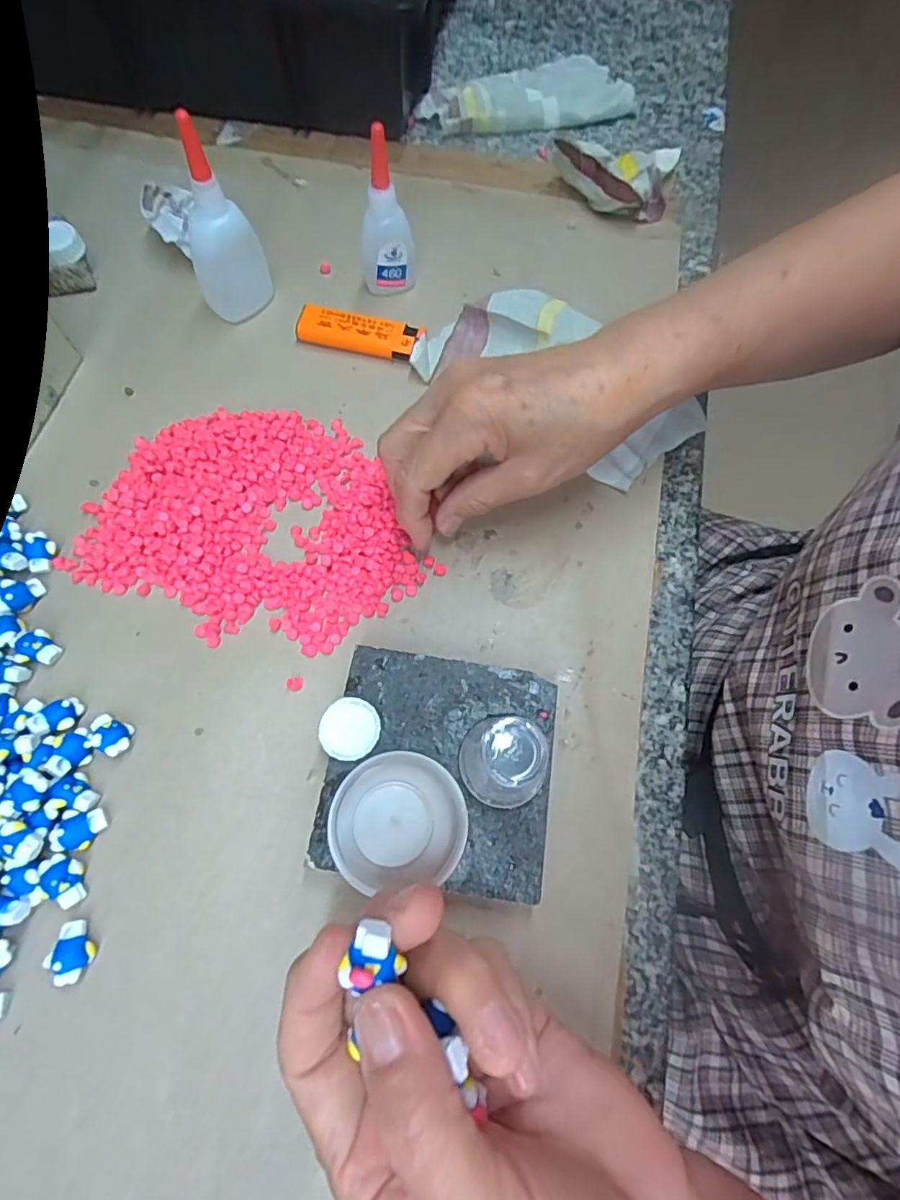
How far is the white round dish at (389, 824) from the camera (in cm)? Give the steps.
Edges: (397, 751), (397, 888)
True span ≈ 5.4 cm
Apparent span = 888 − 751 = 137 px
Focal length ≈ 550 px
Distance = focal length × true span / apparent span = 550 × 5.4 / 137 = 21.7 cm
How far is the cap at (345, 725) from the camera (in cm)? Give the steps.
Edges: (349, 697), (349, 762)
True span ≈ 2.9 cm
Apparent span = 762 − 697 = 65 px
Distance = focal length × true span / apparent span = 550 × 2.9 / 65 = 24.5 cm
